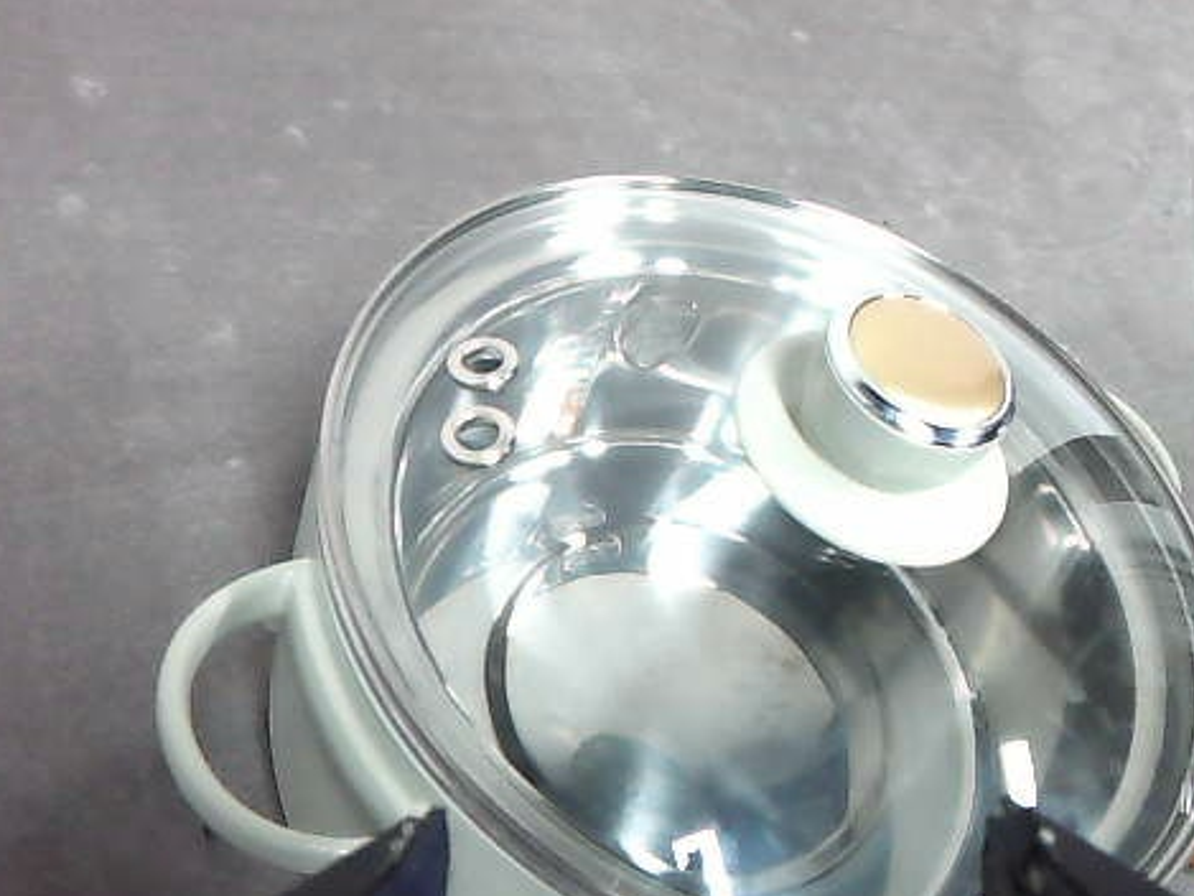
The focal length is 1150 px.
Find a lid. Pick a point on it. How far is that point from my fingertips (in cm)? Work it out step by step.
Where the fingertips would meet: at (719, 841), depth: about 13.3 cm
Lid: at (742, 731), depth: about 39.2 cm
Ahead = object depth - fingertip depth = 39.2 - 13.3 = 25.9 cm
Right of the fingertips: about 0.8 cm
Down from the fingertips: about 1.5 cm
Straight-line distance = sqrt(ahead^2 + right^2 + down^2) = sqrt(25.9^2 + 0.8^2 + 1.5^2) = 26.0 cm
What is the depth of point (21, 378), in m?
0.398
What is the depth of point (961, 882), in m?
0.324
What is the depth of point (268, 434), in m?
0.418
